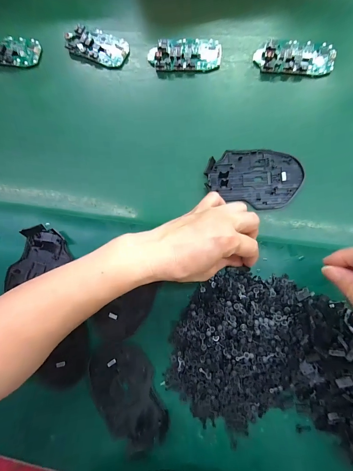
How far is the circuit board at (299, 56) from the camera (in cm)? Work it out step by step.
Endpoints: (253, 54), (335, 61)
Real size ≈ 10.5 cm
Size in pixels = √((335 − 253)² + (61 − 54)²) = 82 px
Focal length ≈ 240 px
Distance = focal length × real size / size in pixels = 240 × 10.5 / 82 = 30.7 cm
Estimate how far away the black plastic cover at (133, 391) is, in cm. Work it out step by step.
Endpoints: (108, 342), (147, 452)
Real size ≈ 13.3 cm
Size in pixels = √((147 − 108)² + (452 − 342)²) = 117 px
Distance = focal length × real size / size in pixels = 240 × 13.3 / 117 = 27.3 cm
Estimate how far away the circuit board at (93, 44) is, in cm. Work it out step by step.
Endpoints: (65, 34), (127, 58)
Real size ≈ 9.5 cm
Size in pixels = √((127 − 65)² + (58 − 34)²) = 66 px
Distance = focal length × real size / size in pixels = 240 × 9.5 / 66 = 34.5 cm
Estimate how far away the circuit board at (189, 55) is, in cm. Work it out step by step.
Endpoints: (147, 55), (221, 55)
Real size ≈ 10.1 cm
Size in pixels = 221 − 147 = 74 px
Distance = focal length × real size / size in pixels = 240 × 10.1 / 74 = 32.8 cm
